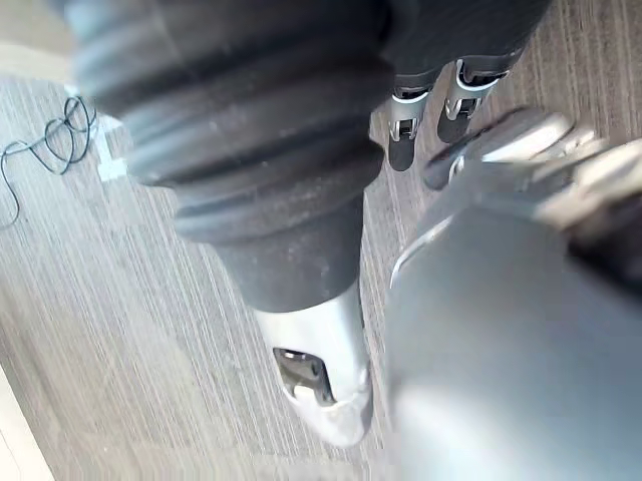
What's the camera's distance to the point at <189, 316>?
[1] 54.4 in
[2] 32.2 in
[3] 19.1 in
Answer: [2]
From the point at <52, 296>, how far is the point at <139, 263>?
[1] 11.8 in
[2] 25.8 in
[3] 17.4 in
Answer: [3]
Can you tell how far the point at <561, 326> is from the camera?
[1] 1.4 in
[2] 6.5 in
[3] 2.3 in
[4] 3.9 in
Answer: [4]
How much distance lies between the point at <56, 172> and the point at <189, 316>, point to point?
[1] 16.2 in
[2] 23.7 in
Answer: [2]
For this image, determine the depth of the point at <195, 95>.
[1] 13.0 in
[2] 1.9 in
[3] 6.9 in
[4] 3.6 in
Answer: [2]
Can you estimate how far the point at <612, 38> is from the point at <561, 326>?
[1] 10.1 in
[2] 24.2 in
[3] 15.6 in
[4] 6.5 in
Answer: [2]
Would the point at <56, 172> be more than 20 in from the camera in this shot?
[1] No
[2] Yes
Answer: [2]
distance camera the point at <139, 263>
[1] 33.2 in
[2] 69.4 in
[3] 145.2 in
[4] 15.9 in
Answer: [1]
